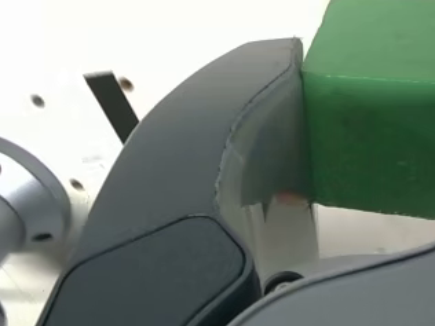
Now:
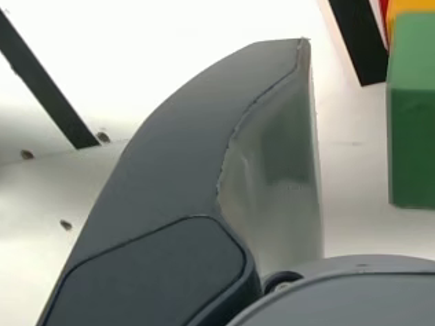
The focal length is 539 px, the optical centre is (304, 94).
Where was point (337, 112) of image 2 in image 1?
out of view
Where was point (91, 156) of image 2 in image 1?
hidden
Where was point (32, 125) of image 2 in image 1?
hidden
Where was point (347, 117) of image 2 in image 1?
out of view
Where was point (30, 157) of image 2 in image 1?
hidden
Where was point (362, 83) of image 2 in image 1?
out of view
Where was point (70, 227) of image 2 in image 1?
hidden
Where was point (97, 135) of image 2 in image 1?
hidden
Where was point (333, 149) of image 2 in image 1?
hidden
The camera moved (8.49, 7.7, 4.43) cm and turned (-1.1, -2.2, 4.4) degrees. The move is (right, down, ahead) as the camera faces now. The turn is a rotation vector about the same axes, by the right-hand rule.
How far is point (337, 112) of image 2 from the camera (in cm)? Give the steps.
Match in image 1: out of view, so can't triangulate
Depth ≈ 28.2 cm
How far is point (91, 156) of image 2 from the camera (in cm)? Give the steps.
Match in image 1: hidden, so can't triangulate
Depth ≈ 33.8 cm
